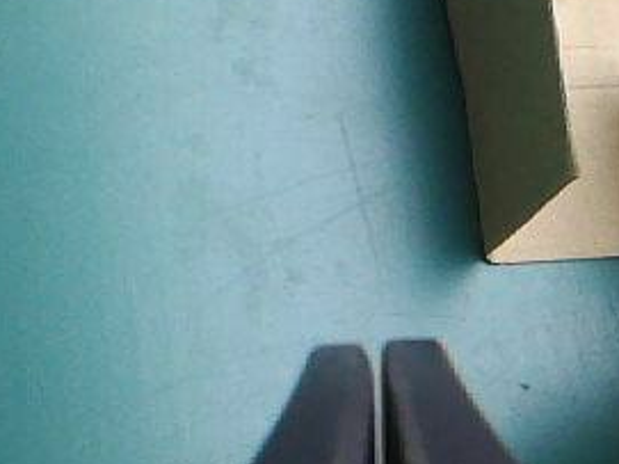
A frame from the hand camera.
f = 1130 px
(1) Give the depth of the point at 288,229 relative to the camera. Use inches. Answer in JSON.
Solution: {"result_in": 16.3}
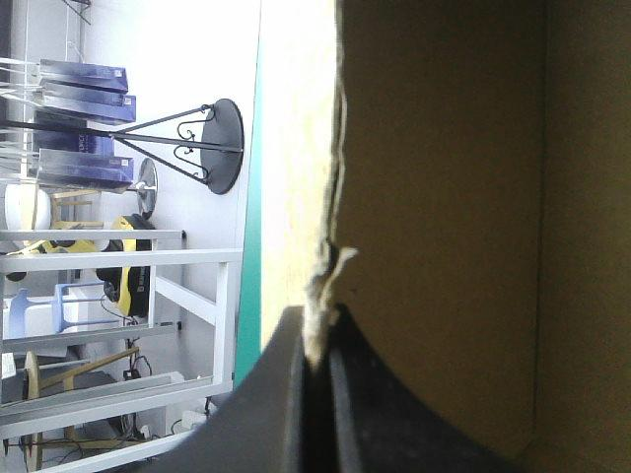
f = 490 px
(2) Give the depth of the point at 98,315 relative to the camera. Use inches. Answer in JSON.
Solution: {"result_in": 141.3}
